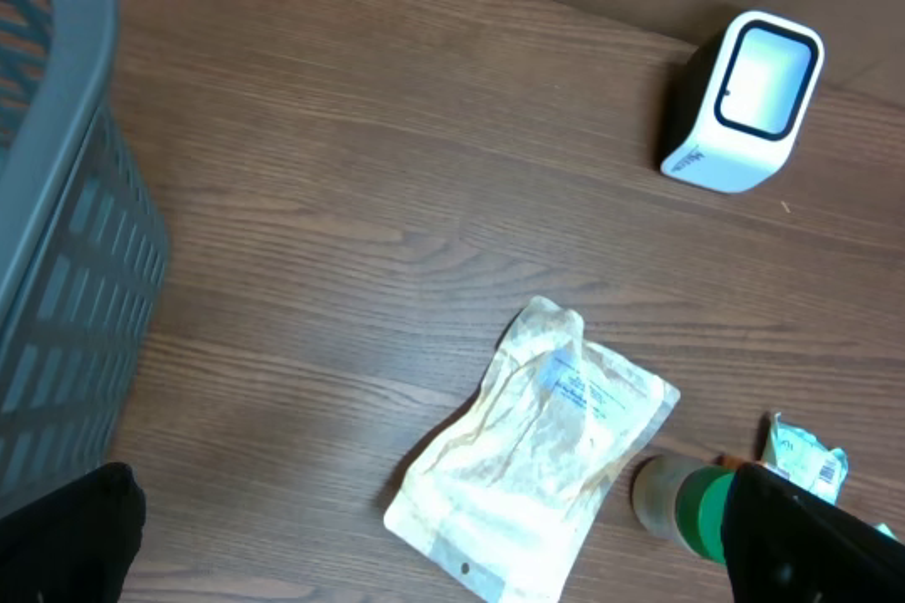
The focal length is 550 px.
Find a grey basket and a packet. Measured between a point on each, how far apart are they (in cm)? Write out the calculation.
Grey basket: at (20, 235), depth ≈ 15.7 cm
Packet: at (508, 483), depth ≈ 41.4 cm
Gap in the image plane ≈ 24.6 cm
Depth gap = 41.4 − 15.7 = 25.7 cm
Distance = √(gap in the image plane² + depth gap²) = √(24.6² + 25.7²) = 35.6 cm
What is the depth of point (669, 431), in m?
0.47
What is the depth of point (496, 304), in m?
0.46
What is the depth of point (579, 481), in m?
0.41
